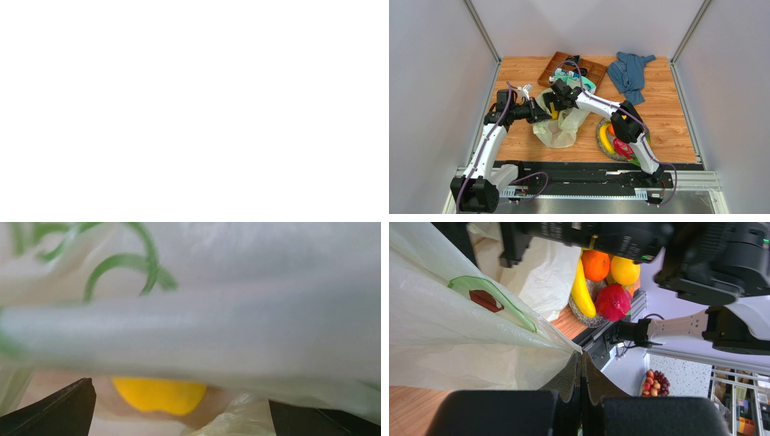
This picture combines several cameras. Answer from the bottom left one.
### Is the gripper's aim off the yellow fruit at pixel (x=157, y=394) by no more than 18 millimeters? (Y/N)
N

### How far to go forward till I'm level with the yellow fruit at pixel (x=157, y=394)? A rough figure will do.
0.02 meters along the approach axis.

